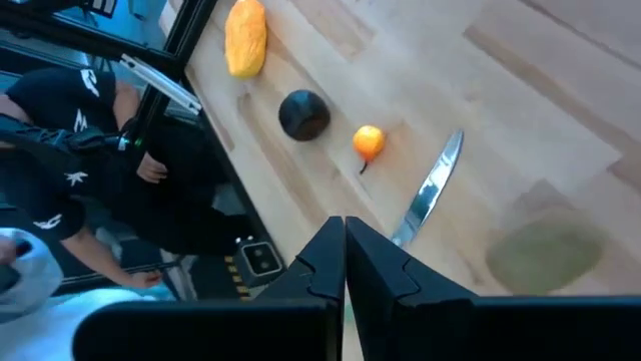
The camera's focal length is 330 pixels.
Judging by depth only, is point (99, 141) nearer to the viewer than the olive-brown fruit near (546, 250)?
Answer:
no
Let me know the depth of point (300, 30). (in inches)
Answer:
approximately 16.7 in
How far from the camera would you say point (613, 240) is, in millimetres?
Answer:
approximately 217 mm
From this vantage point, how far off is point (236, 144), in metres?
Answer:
approximately 0.500 m
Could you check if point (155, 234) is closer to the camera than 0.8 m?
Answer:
no
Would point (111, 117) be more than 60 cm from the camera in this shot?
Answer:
yes
